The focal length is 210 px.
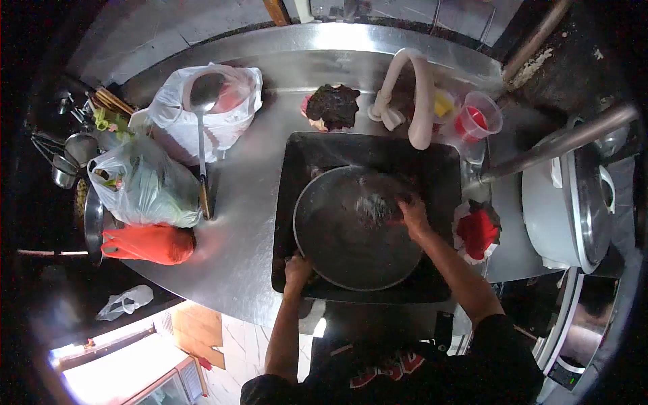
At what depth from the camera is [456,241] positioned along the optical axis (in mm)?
434

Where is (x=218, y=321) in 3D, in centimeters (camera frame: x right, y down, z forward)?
(-85.2, 90.4, 119.6)

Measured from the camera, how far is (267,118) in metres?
0.508

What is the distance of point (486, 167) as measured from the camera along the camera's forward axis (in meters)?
0.446

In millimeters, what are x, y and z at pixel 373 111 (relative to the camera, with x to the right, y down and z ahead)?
(102, -220, 465)

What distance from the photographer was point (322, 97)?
489mm

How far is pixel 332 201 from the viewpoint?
75.6cm

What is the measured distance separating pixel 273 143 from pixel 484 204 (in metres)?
0.578

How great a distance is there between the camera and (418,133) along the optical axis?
0.743 feet

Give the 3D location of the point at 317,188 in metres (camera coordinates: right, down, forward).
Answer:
(-0.051, -0.049, 0.743)

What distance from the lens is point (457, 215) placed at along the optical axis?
1.448ft

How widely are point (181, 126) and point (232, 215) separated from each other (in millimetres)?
268

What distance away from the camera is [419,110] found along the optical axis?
214 mm

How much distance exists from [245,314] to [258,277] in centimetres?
11.8

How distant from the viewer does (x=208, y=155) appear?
47.4 centimetres
